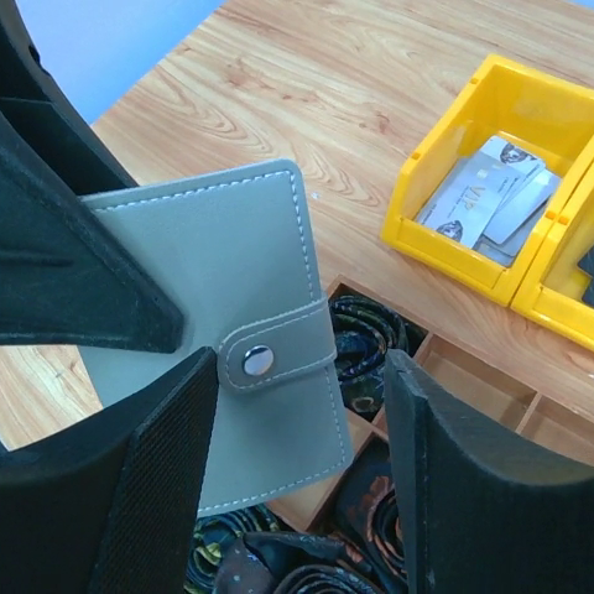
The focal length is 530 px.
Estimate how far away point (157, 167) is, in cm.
56.7
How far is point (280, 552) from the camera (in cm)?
32.7
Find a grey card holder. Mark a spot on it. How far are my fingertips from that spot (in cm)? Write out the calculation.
Where the fingertips would meet: at (301, 363), depth ≈ 14.9 cm
Grey card holder: at (213, 229), depth ≈ 14.1 cm
Forward = object depth − fingertip depth = 14.1 − 14.9 = -0.8 cm
Right of the fingertips ≈ -2.3 cm
Down from the fingertips ≈ -3.7 cm
Distance = √(forward² + right² + down²) = √((-0.8)² + (-2.3)² + (-3.7)²) = 4.4 cm
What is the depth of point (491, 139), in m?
0.49
